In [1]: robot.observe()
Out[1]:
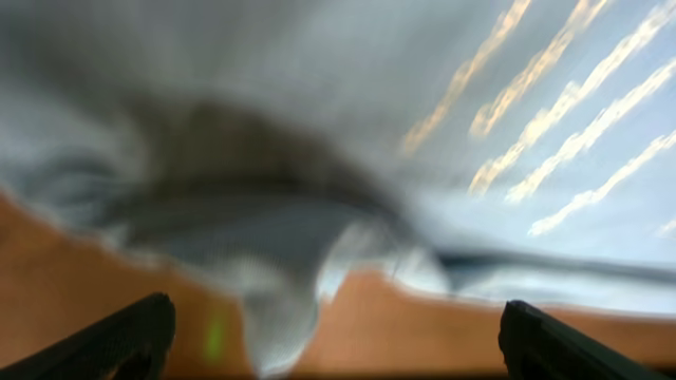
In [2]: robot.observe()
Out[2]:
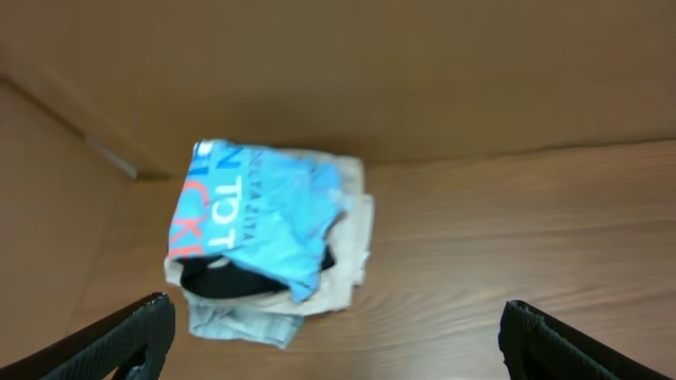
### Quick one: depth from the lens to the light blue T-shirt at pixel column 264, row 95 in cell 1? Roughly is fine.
The camera sees the light blue T-shirt at pixel column 264, row 95 in cell 1 at a depth of 11 cm.

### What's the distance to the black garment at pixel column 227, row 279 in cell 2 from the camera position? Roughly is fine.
Along the camera's viewing axis, the black garment at pixel column 227, row 279 in cell 2 is 44 cm out.

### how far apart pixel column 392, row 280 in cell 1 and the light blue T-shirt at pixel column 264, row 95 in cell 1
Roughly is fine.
A straight line from pixel column 392, row 280 in cell 1 to the light blue T-shirt at pixel column 264, row 95 in cell 1 would be 13 cm long.

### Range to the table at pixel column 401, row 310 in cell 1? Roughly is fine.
The depth of the table at pixel column 401, row 310 in cell 1 is 22 cm.

